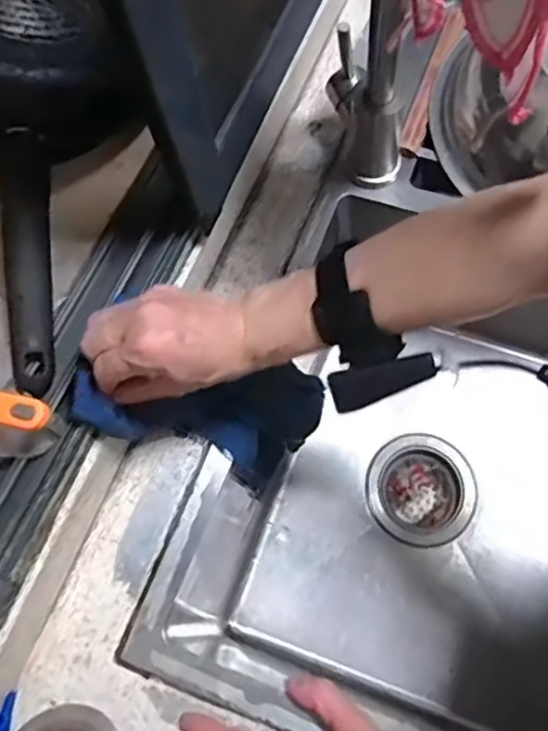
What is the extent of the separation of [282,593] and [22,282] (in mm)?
376

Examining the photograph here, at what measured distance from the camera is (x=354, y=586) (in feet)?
2.16

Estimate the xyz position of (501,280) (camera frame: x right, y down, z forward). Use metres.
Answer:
(0.125, -0.047, 0.351)

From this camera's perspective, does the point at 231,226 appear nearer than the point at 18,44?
No

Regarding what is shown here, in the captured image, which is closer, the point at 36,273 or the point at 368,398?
the point at 368,398

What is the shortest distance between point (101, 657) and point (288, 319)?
0.26 metres

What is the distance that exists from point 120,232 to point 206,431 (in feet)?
0.55

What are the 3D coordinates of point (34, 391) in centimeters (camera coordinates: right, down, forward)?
(-16.4, 1.5, 47.5)

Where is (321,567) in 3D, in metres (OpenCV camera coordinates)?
(0.048, 0.192, 0.667)

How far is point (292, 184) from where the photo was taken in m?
0.60

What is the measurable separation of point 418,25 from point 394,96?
71 millimetres

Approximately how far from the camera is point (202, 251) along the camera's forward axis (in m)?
0.53

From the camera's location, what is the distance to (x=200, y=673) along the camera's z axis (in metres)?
0.47

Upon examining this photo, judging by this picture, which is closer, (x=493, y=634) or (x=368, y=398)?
(x=368, y=398)

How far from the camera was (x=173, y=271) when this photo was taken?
52.2cm

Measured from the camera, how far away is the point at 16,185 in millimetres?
485

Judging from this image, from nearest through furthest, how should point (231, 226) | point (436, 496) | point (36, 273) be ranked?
point (36, 273), point (231, 226), point (436, 496)

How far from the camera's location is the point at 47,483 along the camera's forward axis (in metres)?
0.45

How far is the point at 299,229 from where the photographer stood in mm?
591

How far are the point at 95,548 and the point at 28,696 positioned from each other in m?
0.09

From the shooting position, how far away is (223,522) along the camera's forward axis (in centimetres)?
67.5

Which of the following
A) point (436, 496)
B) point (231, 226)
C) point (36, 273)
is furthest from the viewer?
point (436, 496)

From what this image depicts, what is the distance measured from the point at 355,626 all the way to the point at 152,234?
1.328ft
